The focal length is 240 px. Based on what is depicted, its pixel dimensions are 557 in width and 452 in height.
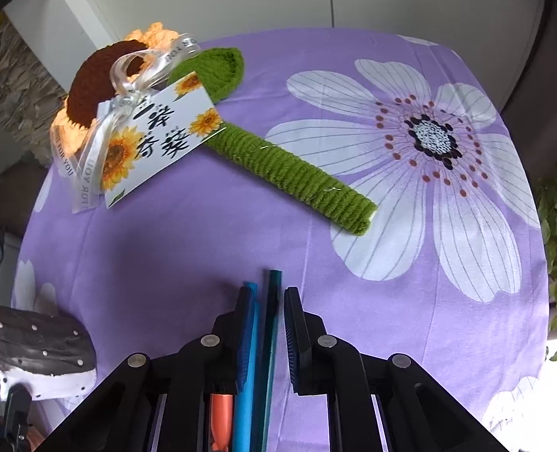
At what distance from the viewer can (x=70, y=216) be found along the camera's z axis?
0.615ft

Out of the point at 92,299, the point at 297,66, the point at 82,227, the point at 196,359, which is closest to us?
the point at 196,359

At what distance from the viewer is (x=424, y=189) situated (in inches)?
5.62

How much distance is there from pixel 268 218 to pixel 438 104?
190 mm

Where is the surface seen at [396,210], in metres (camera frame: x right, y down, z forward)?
(0.074, -0.010, 0.141)

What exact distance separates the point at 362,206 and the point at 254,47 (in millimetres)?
249

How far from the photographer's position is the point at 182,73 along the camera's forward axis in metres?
0.181

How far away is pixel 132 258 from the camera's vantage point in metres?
0.156

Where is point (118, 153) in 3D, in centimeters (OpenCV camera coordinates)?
(-12.9, -6.0, 16.1)

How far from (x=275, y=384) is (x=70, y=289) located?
0.193 m

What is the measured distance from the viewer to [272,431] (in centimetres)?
10.1

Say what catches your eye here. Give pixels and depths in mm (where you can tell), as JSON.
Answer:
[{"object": "blue pen", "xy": [248, 377]}, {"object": "card", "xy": [155, 139], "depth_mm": 159}, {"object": "teal pen", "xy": [272, 337], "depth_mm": 121}, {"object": "crocheted sunflower", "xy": [115, 76], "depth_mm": 147}]

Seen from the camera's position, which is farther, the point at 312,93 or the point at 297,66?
the point at 297,66

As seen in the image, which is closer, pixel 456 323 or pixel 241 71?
pixel 456 323

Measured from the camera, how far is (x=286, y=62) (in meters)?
0.216

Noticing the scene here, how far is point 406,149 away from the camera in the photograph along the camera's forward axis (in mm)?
156

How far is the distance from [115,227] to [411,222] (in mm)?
219

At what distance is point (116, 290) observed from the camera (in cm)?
14.8
